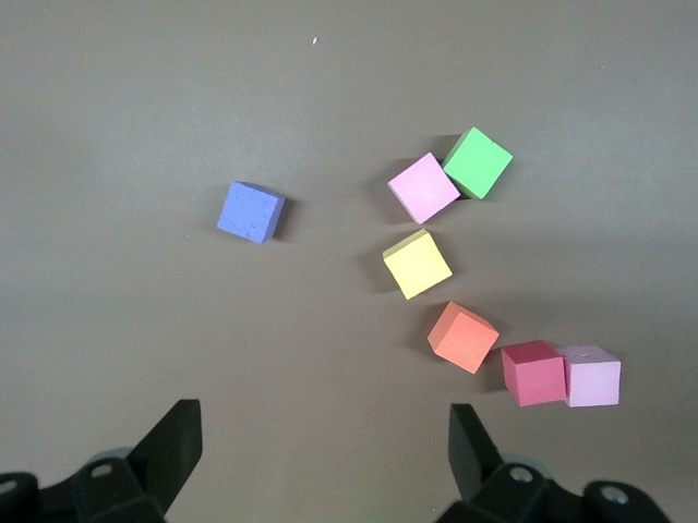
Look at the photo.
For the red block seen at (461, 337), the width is 7.3 centimetres.
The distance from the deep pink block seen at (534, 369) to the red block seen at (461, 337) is 10.4 centimetres.
